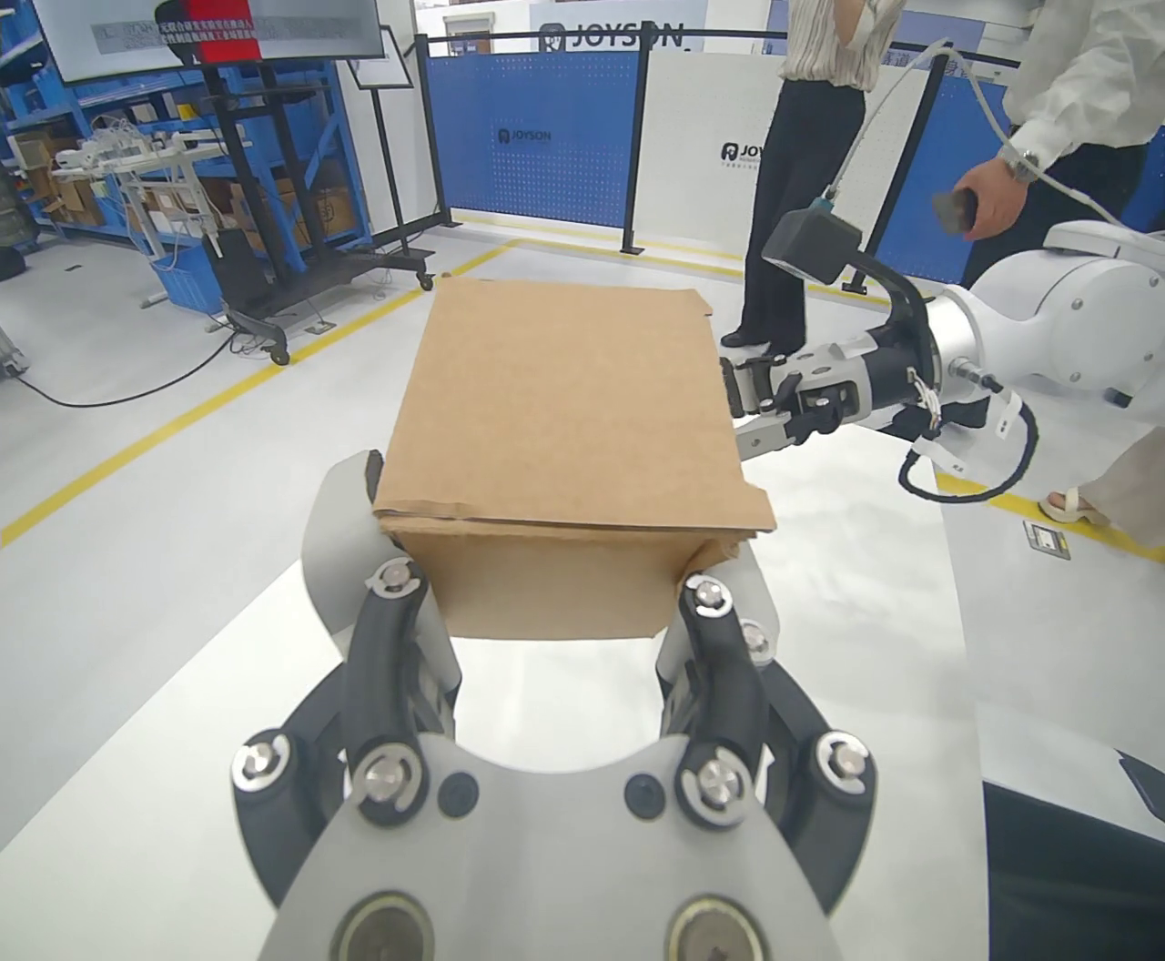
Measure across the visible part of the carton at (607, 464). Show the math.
True size ≈ 7.6 cm
Endpoints: (387, 453), (742, 472)
Size in pixels = √((742 - 387)² + (472 - 453)²) = 356 px
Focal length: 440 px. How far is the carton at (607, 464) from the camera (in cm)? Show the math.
Depth = focal length × true size / size in pixels = 440 × 7.6 / 356 = 9.4 cm
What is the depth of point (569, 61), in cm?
242.1
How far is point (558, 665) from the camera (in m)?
0.35
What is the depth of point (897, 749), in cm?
31.5
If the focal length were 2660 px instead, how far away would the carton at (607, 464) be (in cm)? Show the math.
Depth = focal length × true size / size in pixels = 2660 × 7.6 / 356 = 56.8 cm
